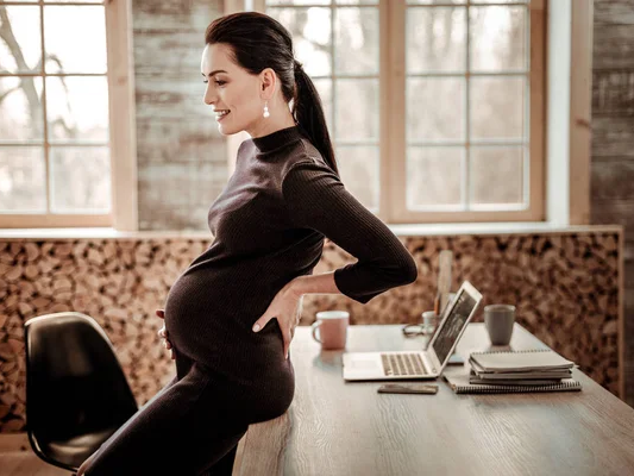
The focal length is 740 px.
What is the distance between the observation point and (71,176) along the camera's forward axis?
3654mm

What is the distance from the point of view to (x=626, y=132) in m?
3.43

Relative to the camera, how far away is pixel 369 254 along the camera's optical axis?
1513 mm

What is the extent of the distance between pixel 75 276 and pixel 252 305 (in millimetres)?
2046

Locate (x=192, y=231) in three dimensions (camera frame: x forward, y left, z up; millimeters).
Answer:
(3432, 579, 30)

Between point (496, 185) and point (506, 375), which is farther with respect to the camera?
point (496, 185)

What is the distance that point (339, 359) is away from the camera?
2.22 metres

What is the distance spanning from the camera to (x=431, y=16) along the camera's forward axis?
142 inches

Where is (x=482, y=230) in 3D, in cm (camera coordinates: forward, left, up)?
(347, -78, 4)

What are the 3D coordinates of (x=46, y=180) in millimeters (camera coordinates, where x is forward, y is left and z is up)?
(3624, 1319, 282)

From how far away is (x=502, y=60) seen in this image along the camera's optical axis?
3.65m

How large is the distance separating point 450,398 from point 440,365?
18 cm

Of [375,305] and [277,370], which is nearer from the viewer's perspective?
[277,370]

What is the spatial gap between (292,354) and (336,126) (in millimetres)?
1626

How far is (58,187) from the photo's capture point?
365cm

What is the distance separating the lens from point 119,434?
1.66 m

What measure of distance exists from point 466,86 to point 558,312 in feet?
3.87

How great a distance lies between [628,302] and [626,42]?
1.22m

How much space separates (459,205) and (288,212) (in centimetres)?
232

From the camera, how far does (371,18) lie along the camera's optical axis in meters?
3.60
